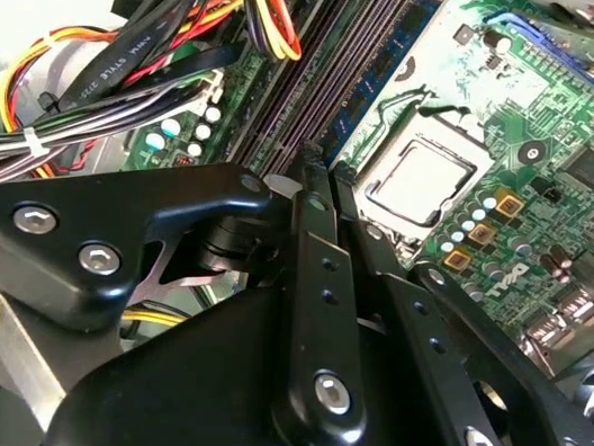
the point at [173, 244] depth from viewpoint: 3.8 inches
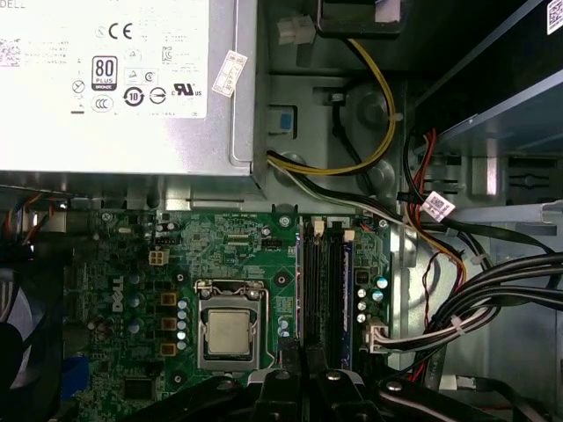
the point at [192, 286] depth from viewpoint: 10.1 inches
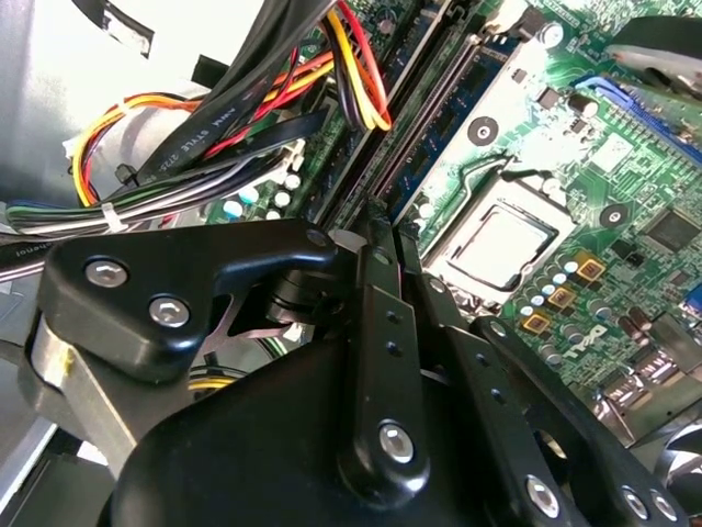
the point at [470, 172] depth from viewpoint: 6.9 inches
